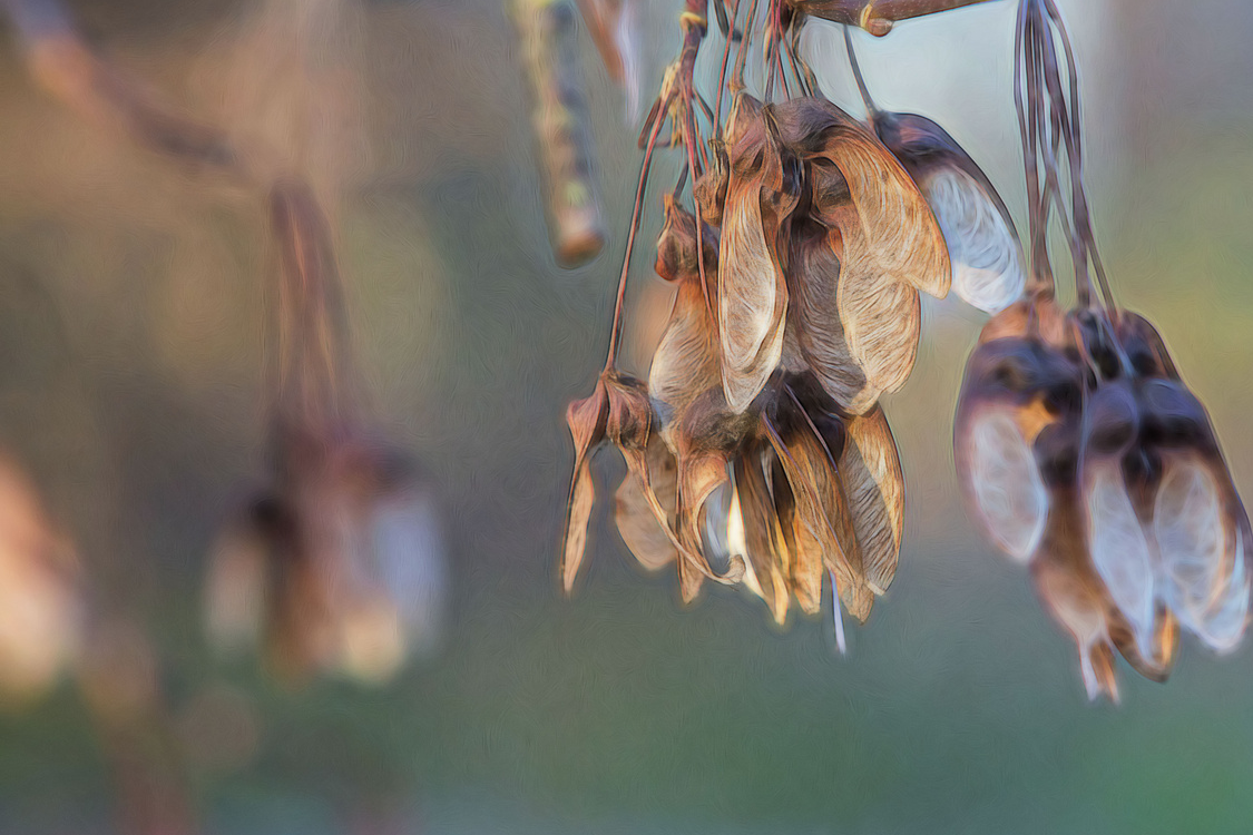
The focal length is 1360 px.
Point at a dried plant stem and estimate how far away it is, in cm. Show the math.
Location: (633, 233)
Opposite edges: (607, 367), (664, 92)
Span in the image = √((664 - 607)² + (367 - 92)²) = 281 px
True span ≈ 3.1 cm
Distance from the camera = focal length × true span / span in the image = 1360 × 3.1 / 281 = 15.0 cm
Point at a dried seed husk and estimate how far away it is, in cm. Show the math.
Location: (752, 255)
Opposite edges: (749, 404), (754, 100)
Span in the image = √((754 - 749)² + (404 - 100)²) = 304 px
True span ≈ 3.0 cm
Distance from the camera = focal length × true span / span in the image = 1360 × 3.0 / 304 = 13.4 cm
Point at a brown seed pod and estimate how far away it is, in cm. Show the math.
Location: (1015, 419)
Opposite edges: (998, 544), (1029, 298)
Span in the image = √((1029 - 998)² + (544 - 298)²) = 248 px
True span ≈ 2.6 cm
Distance from the camera = focal length × true span / span in the image = 1360 × 2.6 / 248 = 14.3 cm
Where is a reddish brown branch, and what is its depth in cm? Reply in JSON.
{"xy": [910, 3], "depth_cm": 13.1}
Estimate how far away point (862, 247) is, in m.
0.14
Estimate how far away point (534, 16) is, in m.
0.20
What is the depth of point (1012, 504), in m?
0.14
